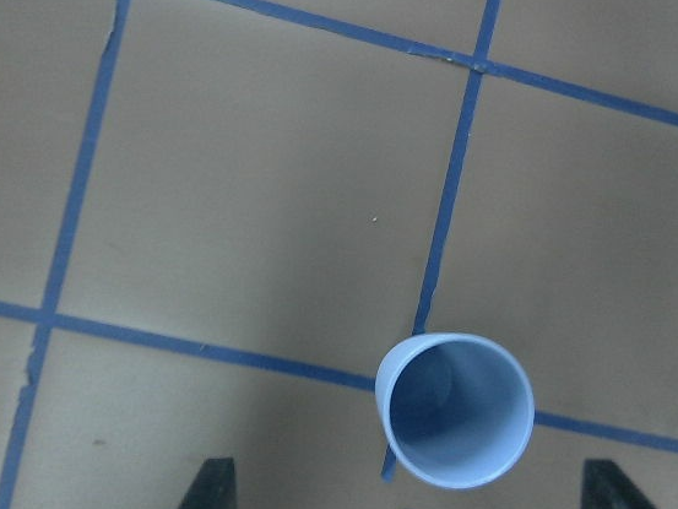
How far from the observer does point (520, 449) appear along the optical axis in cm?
28.7

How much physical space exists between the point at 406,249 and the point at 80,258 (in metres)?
0.216

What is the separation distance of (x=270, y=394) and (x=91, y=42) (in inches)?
10.32

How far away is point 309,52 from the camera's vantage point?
0.396 metres

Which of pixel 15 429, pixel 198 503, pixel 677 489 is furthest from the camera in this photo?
pixel 677 489

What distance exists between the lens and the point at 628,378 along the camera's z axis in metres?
0.399

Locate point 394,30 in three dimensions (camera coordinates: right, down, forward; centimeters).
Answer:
(3.9, -15.7, 40.0)

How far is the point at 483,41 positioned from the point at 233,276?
24.1cm

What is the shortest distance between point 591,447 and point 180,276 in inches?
12.20

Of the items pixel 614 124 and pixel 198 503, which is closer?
pixel 198 503

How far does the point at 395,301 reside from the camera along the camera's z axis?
39.1 cm

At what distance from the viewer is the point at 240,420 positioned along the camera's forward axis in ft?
1.245

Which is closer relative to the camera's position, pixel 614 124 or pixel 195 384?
pixel 195 384

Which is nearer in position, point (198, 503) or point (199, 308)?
point (198, 503)

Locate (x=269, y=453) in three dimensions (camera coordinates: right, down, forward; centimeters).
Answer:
(-4.7, 13.3, 38.0)

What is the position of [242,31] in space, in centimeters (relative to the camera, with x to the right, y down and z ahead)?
(-6.6, -15.1, 39.3)

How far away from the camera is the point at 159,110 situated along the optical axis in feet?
1.269

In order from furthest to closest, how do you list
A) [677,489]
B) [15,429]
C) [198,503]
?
[677,489], [15,429], [198,503]

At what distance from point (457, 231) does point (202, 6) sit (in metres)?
0.231

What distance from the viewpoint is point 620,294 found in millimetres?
402

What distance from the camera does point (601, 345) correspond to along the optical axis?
0.399 m

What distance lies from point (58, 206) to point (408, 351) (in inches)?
9.75

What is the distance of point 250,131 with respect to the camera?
1.280 feet
